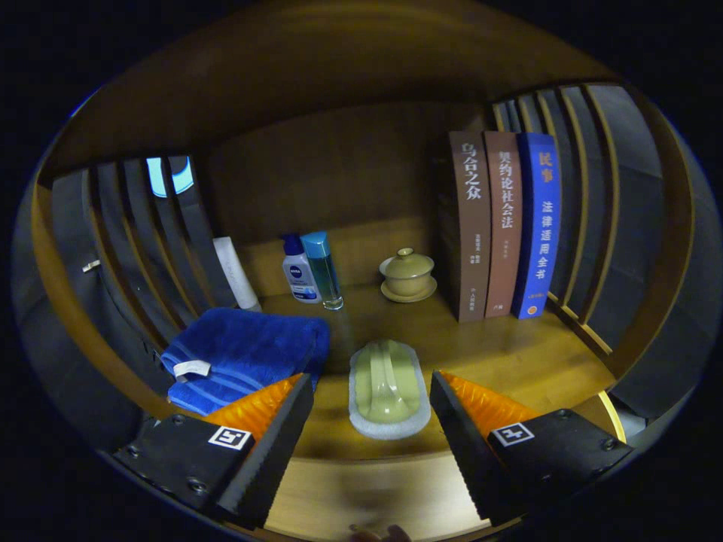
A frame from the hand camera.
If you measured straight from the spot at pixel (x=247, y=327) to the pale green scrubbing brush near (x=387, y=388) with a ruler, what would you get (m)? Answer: 0.185 metres
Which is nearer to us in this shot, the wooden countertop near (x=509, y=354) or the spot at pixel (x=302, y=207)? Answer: The wooden countertop near (x=509, y=354)
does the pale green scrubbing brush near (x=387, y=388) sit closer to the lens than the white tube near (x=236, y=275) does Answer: Yes
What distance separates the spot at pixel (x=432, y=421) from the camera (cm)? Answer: 17.7 centimetres
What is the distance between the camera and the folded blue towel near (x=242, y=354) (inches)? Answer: 8.7 inches
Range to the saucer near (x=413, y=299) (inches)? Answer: 14.1 inches
